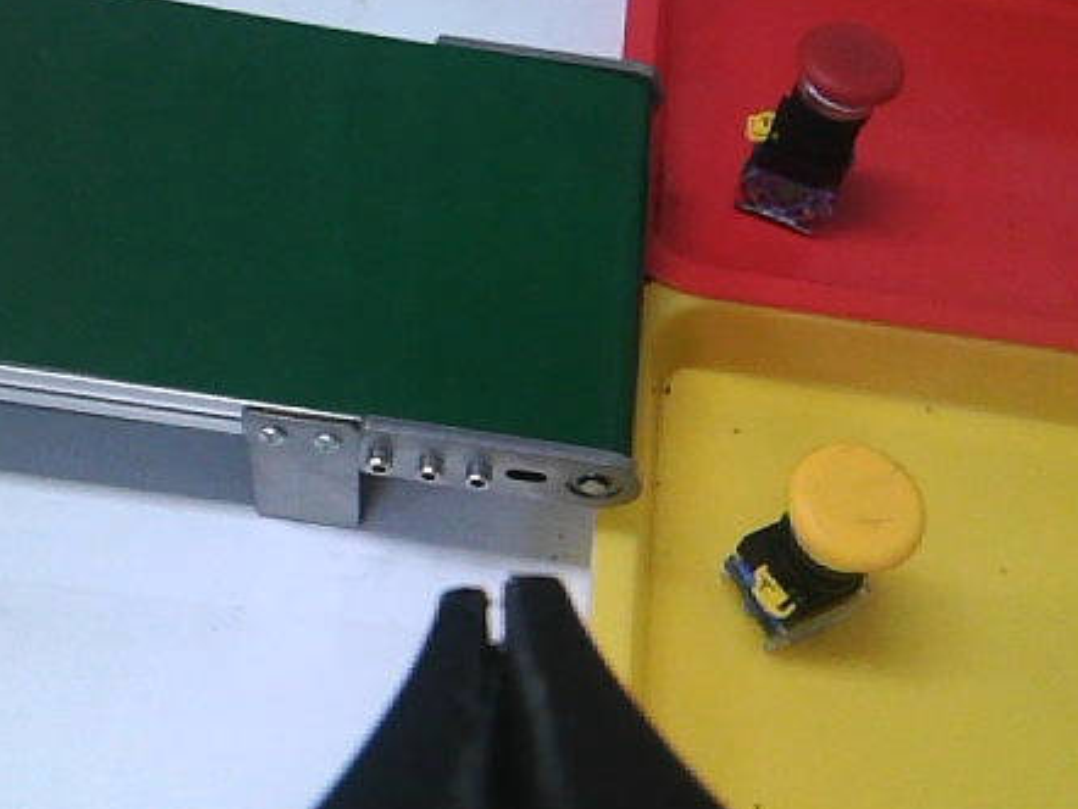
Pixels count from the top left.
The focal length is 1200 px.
To centre the bright yellow tray @ (1018, 761) by extending the frame, which side should I extend, right or left?
right
To slide the red button @ (849, 62) toward the centre of the photo, which side of it should I push, left or right?
right
Suppose the red tray @ (1067, 183) gets nudged to the left in the picture; would it end up more centred?
yes
